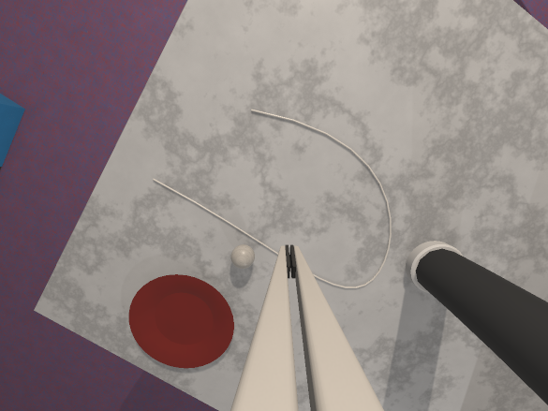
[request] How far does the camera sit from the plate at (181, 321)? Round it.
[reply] about 43 centimeters
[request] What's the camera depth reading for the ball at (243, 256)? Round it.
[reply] about 36 centimeters
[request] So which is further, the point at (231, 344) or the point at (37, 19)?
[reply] the point at (37, 19)
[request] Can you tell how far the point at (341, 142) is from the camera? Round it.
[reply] about 36 centimeters
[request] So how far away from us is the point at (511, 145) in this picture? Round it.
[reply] about 36 centimeters
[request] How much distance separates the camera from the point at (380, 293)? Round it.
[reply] about 41 centimeters
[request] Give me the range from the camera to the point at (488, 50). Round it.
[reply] about 34 centimeters
